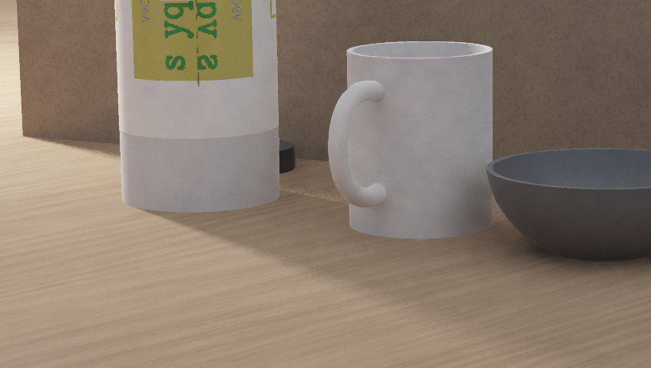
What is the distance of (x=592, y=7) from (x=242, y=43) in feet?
0.664

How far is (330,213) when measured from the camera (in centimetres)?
105.8

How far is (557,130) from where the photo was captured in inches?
44.74

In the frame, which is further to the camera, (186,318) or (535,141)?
(535,141)

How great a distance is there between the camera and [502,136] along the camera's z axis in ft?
3.788

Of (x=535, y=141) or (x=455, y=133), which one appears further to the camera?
(x=535, y=141)

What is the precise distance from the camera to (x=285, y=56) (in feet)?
3.997

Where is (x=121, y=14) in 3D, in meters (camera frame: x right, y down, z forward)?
(-0.110, -0.091, 1.071)

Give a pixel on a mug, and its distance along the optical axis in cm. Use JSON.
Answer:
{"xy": [415, 139], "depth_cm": 98.3}

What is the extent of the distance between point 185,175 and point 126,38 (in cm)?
8.0

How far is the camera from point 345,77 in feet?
3.937

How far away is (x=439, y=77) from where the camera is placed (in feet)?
3.209

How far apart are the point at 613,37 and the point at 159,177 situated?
0.869 ft

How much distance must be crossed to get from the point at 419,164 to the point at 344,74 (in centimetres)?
22.5

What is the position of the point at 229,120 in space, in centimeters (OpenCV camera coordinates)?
(-5.1, -3.4, 106.2)

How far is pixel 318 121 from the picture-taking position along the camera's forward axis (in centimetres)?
121.5

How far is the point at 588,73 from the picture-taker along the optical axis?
1121 millimetres
